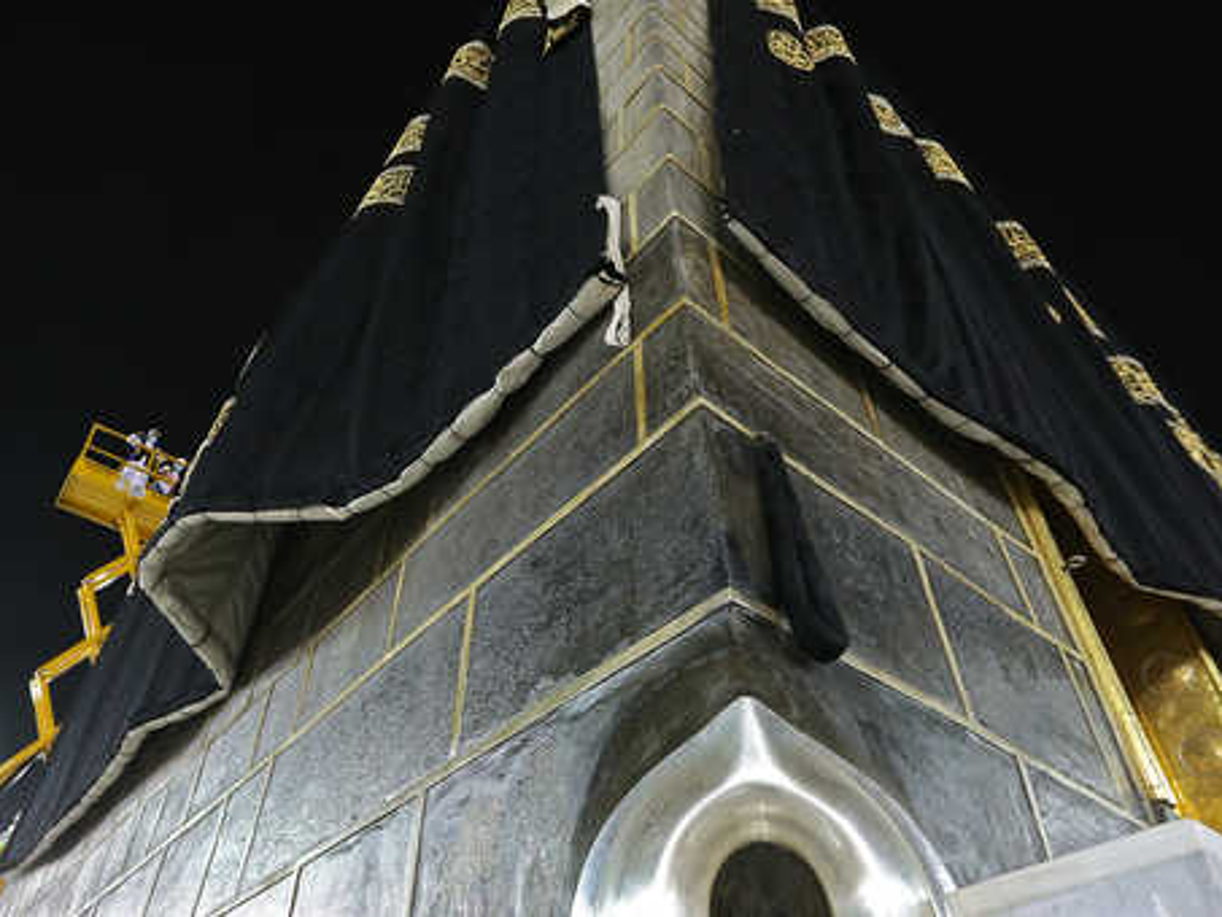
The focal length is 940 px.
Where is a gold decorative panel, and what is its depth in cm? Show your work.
Position in the image: (1088, 645)
Edges: (1007, 470), (1164, 805)
Size in pixels = √((1164 − 1007)² + (805 − 470)²) = 370 px
True size ≈ 162.9 cm
Depth = focal length × true size / size in pixels = 940 × 162.9 / 370 = 413.9 cm
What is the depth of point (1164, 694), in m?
5.26
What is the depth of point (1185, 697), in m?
5.18
